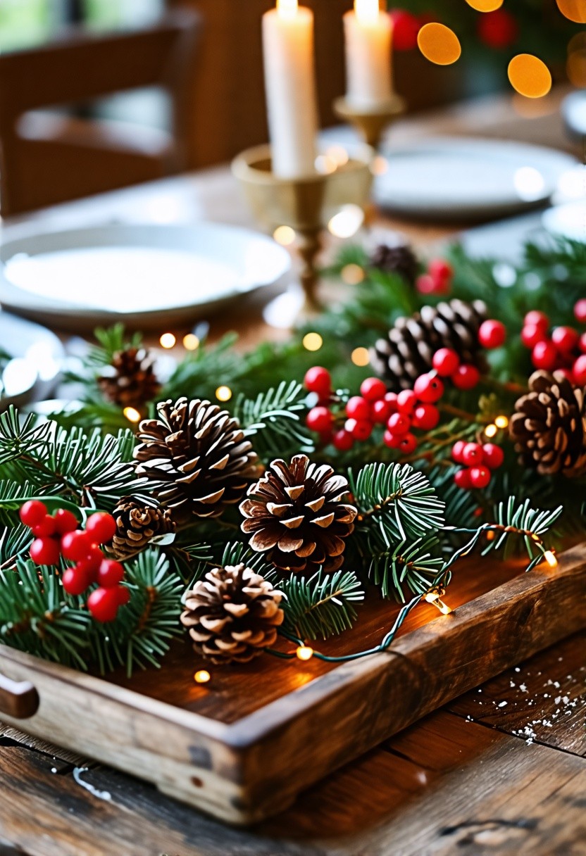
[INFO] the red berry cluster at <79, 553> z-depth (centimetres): 76.7
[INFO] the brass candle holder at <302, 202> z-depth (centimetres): 120.2
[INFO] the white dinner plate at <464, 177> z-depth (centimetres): 166.1
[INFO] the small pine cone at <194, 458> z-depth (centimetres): 83.0
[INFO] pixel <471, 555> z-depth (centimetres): 88.1
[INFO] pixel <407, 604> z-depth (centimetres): 81.6
